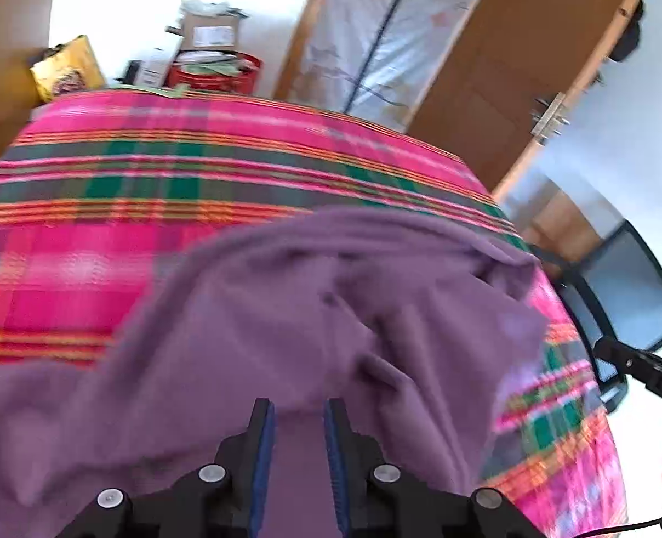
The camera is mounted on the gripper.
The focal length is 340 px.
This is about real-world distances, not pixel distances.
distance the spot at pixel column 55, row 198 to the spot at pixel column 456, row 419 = 37 centimeters.
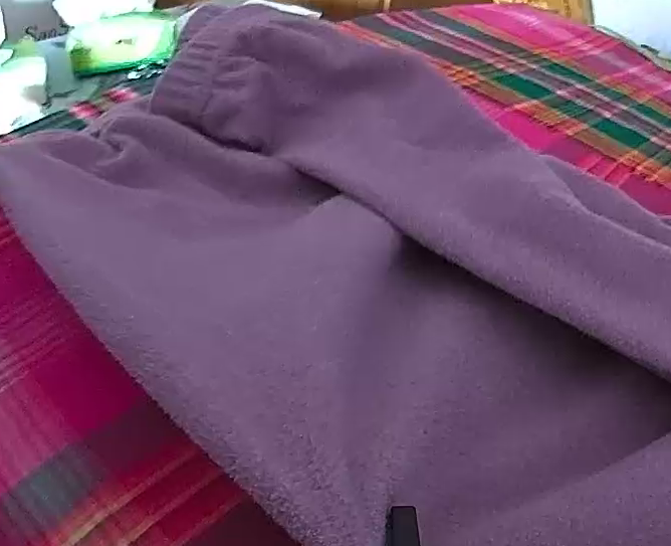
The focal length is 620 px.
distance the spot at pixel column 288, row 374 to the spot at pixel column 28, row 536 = 9 centimeters.
